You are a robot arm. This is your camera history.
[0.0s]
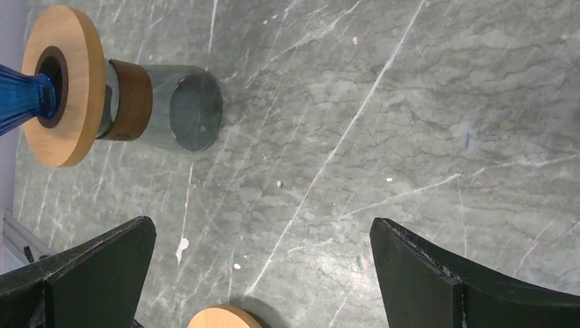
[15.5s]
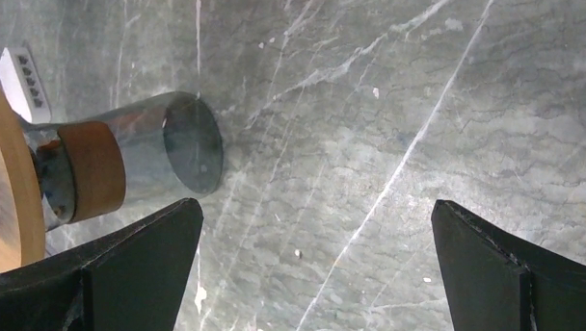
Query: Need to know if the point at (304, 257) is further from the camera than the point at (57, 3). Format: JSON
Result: {"answer": false}
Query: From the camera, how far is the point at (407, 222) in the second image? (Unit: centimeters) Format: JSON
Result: {"answer_cm": 23.1}
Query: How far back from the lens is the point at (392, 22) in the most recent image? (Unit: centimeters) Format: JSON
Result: {"answer_cm": 21.1}
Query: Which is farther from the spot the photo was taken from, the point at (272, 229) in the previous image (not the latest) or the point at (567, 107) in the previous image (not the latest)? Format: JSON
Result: {"answer": "point at (272, 229) in the previous image (not the latest)"}
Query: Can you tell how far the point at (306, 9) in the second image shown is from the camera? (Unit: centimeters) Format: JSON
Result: {"answer_cm": 24.7}
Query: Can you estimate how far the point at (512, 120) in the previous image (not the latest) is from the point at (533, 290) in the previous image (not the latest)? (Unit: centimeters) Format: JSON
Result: {"answer_cm": 18.3}
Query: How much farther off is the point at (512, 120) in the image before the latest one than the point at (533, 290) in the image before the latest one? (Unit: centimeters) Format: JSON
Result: {"answer_cm": 15.5}
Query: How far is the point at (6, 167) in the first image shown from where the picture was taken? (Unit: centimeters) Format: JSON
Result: {"answer_cm": 71.0}
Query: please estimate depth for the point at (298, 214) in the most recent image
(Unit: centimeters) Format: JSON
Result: {"answer_cm": 28.9}
